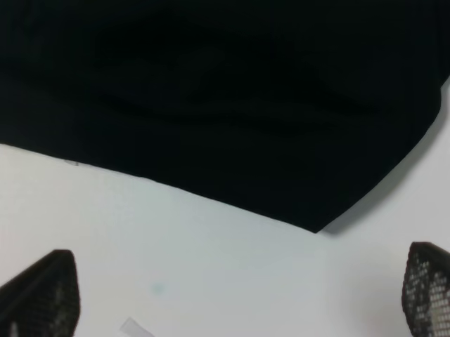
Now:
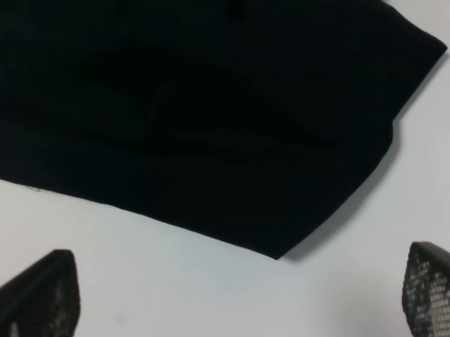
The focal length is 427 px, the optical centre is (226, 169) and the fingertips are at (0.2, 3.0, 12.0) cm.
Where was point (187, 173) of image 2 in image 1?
[223, 146]
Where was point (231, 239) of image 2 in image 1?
[267, 212]
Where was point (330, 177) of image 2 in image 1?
[371, 149]
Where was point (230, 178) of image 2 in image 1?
[267, 150]
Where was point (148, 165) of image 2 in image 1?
[184, 138]
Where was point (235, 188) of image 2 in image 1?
[271, 160]
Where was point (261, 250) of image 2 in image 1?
[298, 223]
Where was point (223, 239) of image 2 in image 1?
[260, 213]
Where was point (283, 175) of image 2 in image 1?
[321, 147]
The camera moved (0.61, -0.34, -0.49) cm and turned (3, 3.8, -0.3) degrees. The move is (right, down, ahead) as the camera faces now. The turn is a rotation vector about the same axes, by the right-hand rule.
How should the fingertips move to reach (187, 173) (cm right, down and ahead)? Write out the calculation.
Same point in image 1: (223, 146)
Lens distortion: small
Corrected for the turn = (223, 146) rotated by (-3, -3.8, 0.3) degrees = (195, 168)
Shift in x = 195 - 187 = 8 px, too small to triangulate
Depth ≈ 30.1 cm
Right of the camera = (x - centre x) × depth / focal length = (187 - 226) × 30.1 / 427 = -2.7 cm
Down from the camera = (y - centre y) × depth / focal length = (173 - 169) × 30.1 / 427 = 0.3 cm
Offset = (right, down, depth) - fingertips = (-2.7, 0.3, 30.1) - (0.2, 3.0, 12.0) = (-2.9, -2.7, 18.1) cm
Between the fingers? no
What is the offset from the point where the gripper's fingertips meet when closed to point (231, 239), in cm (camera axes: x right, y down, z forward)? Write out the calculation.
Same point in image 1: (267, 212)
Lens distortion: small
Corrected for the turn = (267, 212) rotated by (-3, -3.8, 0.3) degrees = (238, 235)
Shift in x = 238 - 231 = 7 px, too small to triangulate
Depth ≈ 30.1 cm
Right of the camera = (x - centre x) × depth / focal length = (231 - 226) × 30.1 / 427 = 0.4 cm
Down from the camera = (y - centre y) × depth / focal length = (239 - 169) × 30.1 / 427 = 4.9 cm
Offset = (right, down, depth) - fingertips = (0.4, 4.9, 30.1) - (0.2, 3.0, 12.0) = (0.2, 1.9, 18.1) cm
Between the fingers? no
